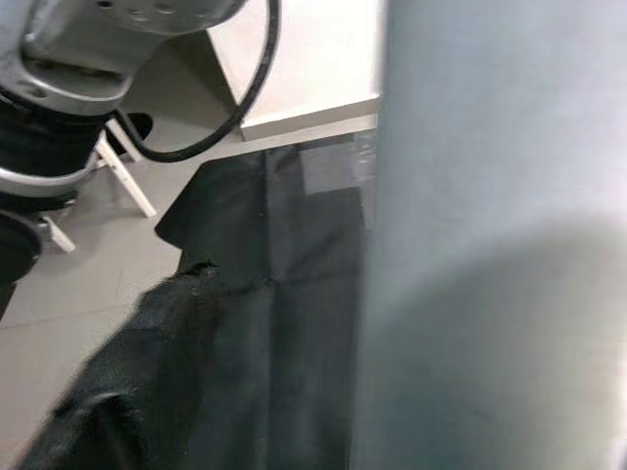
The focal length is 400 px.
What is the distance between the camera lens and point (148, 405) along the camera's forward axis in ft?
0.200

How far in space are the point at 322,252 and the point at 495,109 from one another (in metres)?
0.211

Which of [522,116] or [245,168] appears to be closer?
[522,116]

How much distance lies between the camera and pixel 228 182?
336 mm

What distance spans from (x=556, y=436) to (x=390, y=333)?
0.102 ft

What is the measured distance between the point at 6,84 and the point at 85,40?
42 mm

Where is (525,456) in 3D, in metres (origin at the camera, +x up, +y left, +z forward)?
(-0.038, -0.036, 0.066)

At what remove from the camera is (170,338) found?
0.222ft

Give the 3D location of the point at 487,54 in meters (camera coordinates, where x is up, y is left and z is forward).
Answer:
(0.029, -0.029, 0.065)

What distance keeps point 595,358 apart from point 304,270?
21.0cm

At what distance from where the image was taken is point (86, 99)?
17.6cm

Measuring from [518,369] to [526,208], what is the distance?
0.027m

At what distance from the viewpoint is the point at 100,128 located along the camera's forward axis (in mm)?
201

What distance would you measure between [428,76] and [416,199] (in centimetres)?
2.2

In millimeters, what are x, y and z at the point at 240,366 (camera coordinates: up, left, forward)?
(-80, 43, 231)

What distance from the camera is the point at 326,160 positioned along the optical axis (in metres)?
0.329

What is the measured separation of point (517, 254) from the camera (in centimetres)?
6.4

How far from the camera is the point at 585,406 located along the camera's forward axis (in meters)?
0.063

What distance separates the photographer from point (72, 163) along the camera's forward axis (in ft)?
0.660

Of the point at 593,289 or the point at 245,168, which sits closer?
the point at 593,289

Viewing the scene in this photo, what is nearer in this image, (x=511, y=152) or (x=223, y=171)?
(x=511, y=152)
